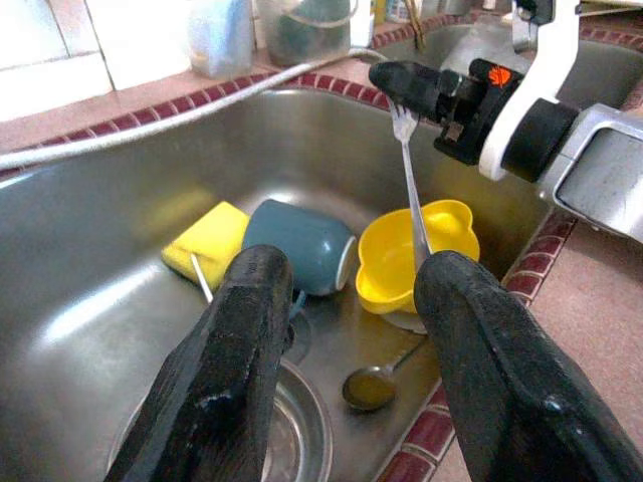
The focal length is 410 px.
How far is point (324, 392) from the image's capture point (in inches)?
13.02

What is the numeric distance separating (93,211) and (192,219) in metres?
0.104

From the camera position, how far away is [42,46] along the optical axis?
338mm

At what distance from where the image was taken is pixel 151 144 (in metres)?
0.352

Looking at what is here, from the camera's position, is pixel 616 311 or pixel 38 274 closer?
pixel 616 311

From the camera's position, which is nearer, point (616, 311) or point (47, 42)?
point (616, 311)

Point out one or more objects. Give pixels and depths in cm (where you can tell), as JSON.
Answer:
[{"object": "fork", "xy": [410, 180]}, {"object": "spoon", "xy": [372, 384], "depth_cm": 33.3}]

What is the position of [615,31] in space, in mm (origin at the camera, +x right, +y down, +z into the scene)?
(462, -330, 643)

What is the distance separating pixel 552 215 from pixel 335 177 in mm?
263

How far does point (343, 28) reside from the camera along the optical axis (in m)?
0.449

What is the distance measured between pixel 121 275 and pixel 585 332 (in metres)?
0.366

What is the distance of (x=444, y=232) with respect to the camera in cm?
38.9

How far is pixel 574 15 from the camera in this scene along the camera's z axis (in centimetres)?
20.7

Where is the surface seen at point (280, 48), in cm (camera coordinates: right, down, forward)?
(-4.8, -20.5, 43.5)

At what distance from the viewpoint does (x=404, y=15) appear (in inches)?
25.23

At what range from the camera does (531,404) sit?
0.057 m

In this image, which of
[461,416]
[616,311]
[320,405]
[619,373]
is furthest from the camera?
[320,405]

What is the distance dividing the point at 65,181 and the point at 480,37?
2.162 ft
